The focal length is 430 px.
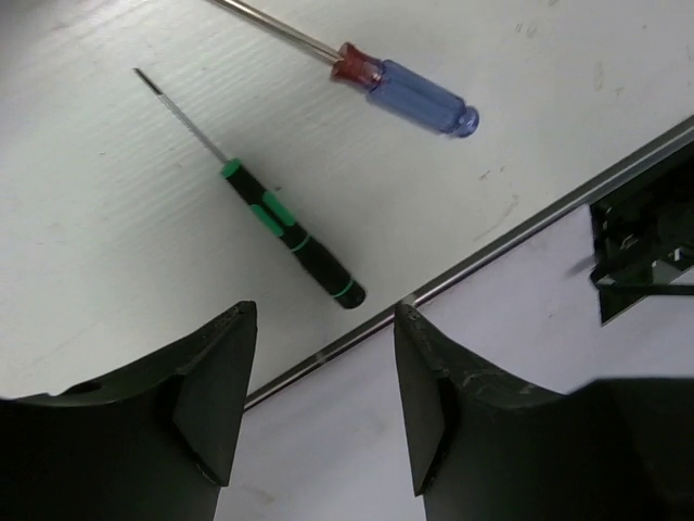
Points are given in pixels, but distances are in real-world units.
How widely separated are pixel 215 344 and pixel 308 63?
133 mm

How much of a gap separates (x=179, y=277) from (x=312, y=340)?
8.6 centimetres

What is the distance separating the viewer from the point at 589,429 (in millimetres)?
38

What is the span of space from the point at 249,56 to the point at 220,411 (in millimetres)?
140

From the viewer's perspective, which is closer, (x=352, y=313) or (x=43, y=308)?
(x=43, y=308)

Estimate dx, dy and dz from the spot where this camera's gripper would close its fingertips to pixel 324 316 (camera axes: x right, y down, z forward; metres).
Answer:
(-0.003, 0.013, 0.099)

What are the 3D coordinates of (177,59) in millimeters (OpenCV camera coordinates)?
(-64, -81, 167)

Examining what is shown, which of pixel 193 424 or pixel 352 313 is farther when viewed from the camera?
pixel 352 313

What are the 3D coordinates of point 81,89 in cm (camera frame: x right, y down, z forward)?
(-9.9, -6.8, 16.3)

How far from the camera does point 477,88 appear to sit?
8.20 inches

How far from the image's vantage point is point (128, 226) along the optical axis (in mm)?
192

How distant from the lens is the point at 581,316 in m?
0.315

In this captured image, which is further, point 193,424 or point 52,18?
point 52,18

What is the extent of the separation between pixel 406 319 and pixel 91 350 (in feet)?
0.573

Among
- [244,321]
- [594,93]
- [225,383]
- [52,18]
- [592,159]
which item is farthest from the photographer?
[592,159]

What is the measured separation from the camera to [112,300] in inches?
8.13

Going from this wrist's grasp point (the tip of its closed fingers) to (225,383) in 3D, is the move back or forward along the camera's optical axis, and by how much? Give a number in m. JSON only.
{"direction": "back", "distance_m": 0.041}

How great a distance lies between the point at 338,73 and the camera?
0.180m

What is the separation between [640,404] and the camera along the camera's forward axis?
0.033 meters

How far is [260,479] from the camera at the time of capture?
0.971 ft

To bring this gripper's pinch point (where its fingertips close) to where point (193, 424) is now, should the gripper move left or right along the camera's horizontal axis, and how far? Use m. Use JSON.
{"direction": "left", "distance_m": 0.024}

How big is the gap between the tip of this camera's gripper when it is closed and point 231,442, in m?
0.052

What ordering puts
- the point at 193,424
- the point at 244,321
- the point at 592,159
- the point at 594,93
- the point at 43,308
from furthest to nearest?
1. the point at 592,159
2. the point at 594,93
3. the point at 43,308
4. the point at 244,321
5. the point at 193,424

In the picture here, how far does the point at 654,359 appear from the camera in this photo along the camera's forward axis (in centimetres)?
37.9

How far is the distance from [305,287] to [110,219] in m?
0.101

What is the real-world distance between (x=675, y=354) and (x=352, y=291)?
1.130 feet

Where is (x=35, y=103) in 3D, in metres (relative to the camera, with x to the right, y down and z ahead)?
(-0.116, -0.061, 0.161)
